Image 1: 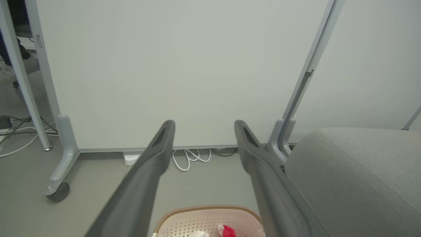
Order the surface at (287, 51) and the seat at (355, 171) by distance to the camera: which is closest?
Of the surface at (287, 51) and the seat at (355, 171), the shallower in depth is the seat at (355, 171).

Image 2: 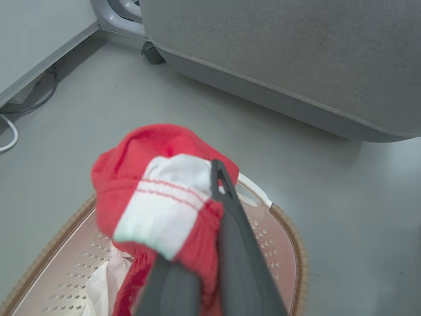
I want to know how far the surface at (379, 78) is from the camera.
The distance between the lens and the surface at (379, 78) is 27.4 cm.

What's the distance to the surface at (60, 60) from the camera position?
From the lens, the surface at (60, 60) is about 58.1 cm away.

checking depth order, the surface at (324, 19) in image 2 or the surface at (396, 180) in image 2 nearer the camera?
Weighing the surface at (324, 19) in image 2 against the surface at (396, 180) in image 2 for camera distance, the nearer is the surface at (324, 19) in image 2.

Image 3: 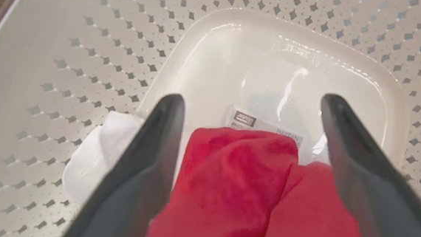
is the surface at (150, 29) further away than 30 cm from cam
No

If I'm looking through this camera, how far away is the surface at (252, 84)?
From the lens, the surface at (252, 84) is about 27.0 cm away.

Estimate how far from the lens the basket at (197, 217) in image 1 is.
The scene depth at the basket at (197, 217) in image 1 is 45.7 cm.

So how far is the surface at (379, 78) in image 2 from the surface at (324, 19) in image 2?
The surface at (324, 19) in image 2 lies at a distance from the surface at (379, 78) in image 2 of about 10.8 cm.

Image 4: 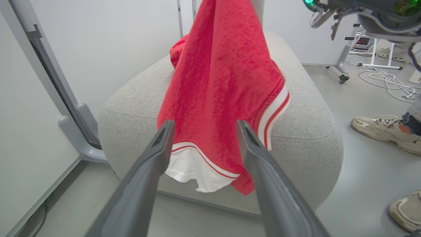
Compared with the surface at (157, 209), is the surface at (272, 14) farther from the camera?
Yes

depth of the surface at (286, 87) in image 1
The photo places the surface at (286, 87) in image 1 at a depth of 75.2 cm.

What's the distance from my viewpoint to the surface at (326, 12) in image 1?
From the lens, the surface at (326, 12) in image 1 is about 62.5 cm away.

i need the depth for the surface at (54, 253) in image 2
The camera is separated from the surface at (54, 253) in image 2 by 21.9 cm.

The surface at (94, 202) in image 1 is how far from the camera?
The surface at (94, 202) in image 1 has a depth from the camera of 55.8 cm.

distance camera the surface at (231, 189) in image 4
Measured from the camera, the surface at (231, 189) in image 4 is 34.0 cm away.

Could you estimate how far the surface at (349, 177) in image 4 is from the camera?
The surface at (349, 177) in image 4 is at a depth of 56.2 cm.

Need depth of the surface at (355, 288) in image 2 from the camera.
The distance from the camera to the surface at (355, 288) in image 2 is 32.8 cm.

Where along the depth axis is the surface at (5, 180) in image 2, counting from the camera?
The surface at (5, 180) in image 2 appears at a camera distance of 40.9 cm.

